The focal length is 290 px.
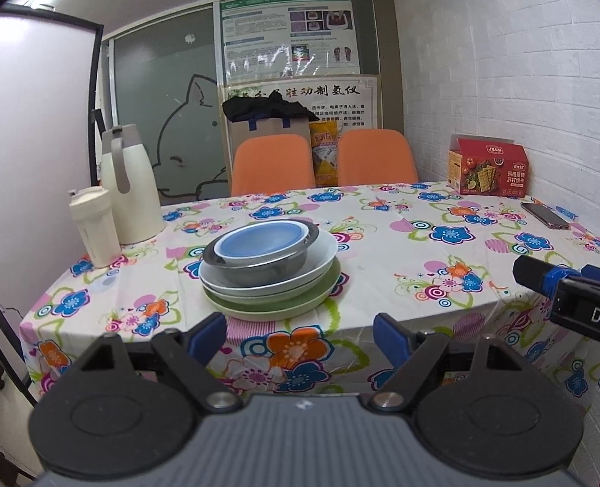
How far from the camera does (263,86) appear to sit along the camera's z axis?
146.8cm

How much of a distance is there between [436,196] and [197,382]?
0.736 m

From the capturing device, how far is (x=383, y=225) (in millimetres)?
518

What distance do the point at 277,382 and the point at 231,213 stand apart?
1.476 feet

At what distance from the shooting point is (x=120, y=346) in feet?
0.257

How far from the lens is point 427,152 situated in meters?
1.312

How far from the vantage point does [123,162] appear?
1.477ft

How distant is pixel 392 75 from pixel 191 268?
1616 millimetres

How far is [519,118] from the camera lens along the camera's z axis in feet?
1.975

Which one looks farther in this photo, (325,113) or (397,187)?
(325,113)

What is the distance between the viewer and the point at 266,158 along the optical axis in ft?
3.884

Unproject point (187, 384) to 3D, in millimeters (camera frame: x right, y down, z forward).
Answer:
(-30, 37, 64)

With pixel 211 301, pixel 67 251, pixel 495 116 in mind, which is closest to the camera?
pixel 211 301

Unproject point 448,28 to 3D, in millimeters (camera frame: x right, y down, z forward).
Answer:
(609, -904, 802)

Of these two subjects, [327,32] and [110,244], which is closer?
[110,244]

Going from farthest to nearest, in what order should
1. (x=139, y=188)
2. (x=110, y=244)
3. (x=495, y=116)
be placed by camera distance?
(x=495, y=116), (x=139, y=188), (x=110, y=244)

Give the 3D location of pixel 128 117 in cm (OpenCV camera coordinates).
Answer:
(-115.3, -84.4, 151.7)

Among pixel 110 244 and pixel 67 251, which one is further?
pixel 67 251

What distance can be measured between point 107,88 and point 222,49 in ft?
2.869

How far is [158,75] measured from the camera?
141.4 centimetres

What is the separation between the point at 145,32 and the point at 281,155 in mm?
1390

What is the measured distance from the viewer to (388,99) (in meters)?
1.496

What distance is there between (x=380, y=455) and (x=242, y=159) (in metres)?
1.253
